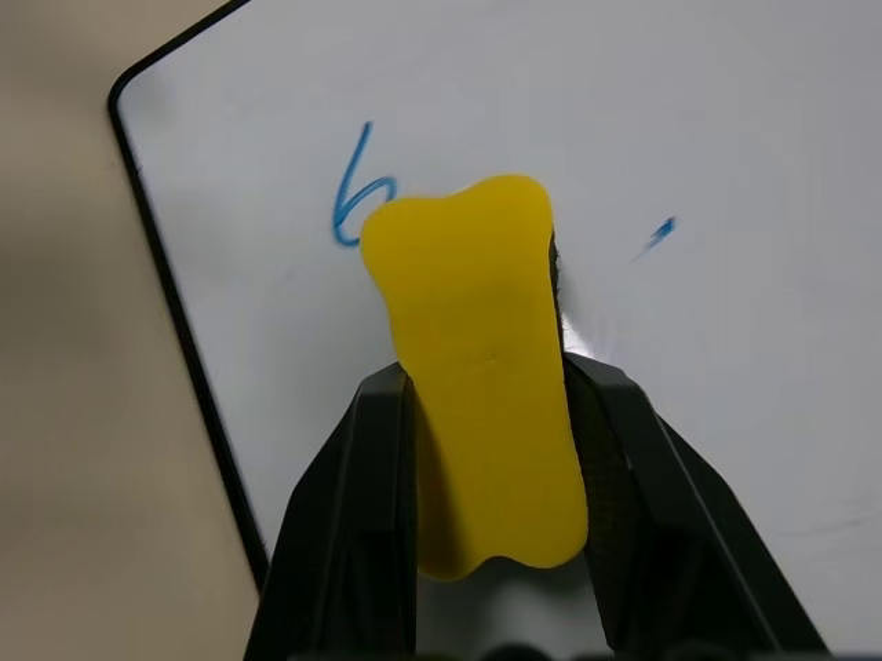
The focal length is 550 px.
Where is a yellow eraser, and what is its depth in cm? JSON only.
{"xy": [458, 262], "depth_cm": 9.2}
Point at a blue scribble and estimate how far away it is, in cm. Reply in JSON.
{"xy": [345, 205], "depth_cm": 13.6}
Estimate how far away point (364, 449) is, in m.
0.071
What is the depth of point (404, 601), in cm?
6.6
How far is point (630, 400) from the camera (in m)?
0.078
